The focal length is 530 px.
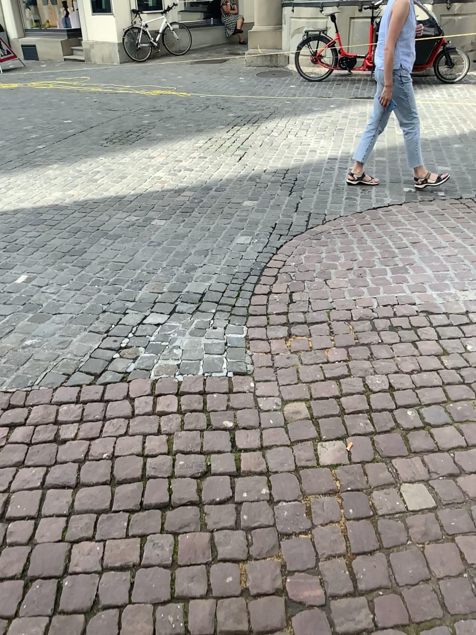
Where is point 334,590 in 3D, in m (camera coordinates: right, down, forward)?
(0.27, 0.78, 1.47)

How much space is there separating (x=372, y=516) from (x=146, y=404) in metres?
0.98

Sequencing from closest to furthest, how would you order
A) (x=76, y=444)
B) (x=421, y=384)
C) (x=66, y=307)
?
(x=76, y=444)
(x=421, y=384)
(x=66, y=307)

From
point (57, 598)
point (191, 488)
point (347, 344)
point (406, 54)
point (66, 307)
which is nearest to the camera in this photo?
point (57, 598)

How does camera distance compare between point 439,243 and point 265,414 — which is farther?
point 439,243

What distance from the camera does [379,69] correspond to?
3984 mm

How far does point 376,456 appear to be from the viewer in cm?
186

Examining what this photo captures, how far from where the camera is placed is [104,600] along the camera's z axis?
1456 mm

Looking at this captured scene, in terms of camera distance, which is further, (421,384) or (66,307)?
(66,307)

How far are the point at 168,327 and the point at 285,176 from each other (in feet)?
7.94

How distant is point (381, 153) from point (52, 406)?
3.98m

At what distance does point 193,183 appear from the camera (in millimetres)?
4504

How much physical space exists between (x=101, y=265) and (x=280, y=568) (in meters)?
2.22

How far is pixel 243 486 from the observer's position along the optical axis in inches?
70.6

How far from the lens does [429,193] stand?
4098mm

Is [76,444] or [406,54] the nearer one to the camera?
[76,444]

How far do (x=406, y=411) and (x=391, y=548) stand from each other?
1.96 feet

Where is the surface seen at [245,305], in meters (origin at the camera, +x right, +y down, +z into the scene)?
(0.05, -0.03, 2.81)

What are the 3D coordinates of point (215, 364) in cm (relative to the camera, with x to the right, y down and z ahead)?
(-9, 24, 236)

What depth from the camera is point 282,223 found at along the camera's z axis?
3.75 meters

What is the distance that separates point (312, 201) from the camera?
408cm

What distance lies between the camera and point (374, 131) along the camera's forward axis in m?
4.19

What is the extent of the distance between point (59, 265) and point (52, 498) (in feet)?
5.97
